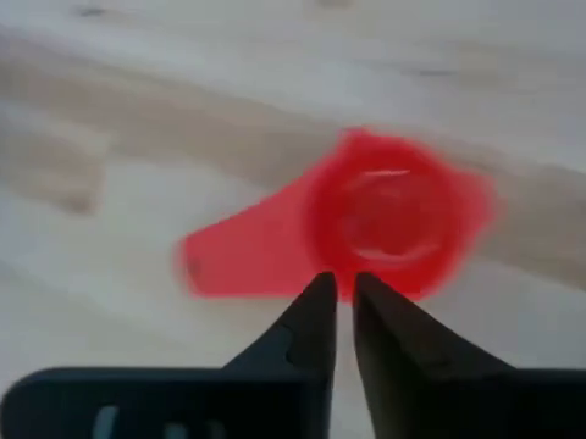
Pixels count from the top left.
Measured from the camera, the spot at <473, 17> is 0.161 meters away.
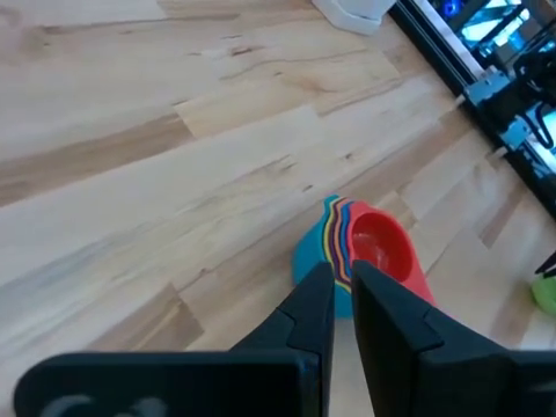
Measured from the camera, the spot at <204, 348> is 0.249 meters away.
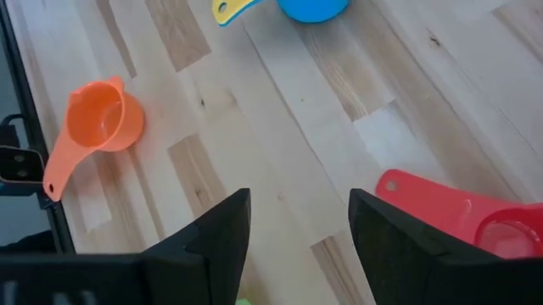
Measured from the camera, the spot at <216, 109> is 0.287 meters away.
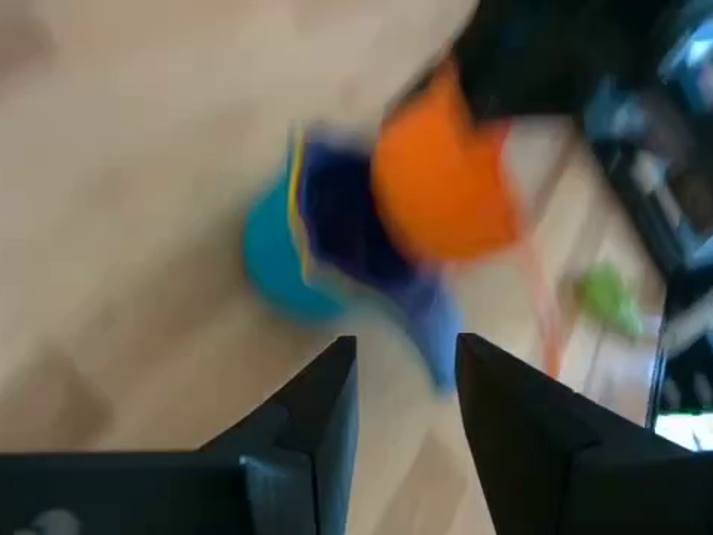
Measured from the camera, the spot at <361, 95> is 0.337 meters away.
